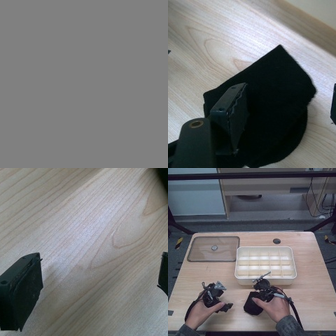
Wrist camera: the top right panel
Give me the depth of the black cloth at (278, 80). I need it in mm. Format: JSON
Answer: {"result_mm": 136}
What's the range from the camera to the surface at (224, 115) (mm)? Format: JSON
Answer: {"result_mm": 68}
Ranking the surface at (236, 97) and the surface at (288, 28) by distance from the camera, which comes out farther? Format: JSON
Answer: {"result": "surface at (288, 28)"}
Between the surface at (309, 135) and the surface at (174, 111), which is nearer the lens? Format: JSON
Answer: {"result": "surface at (309, 135)"}
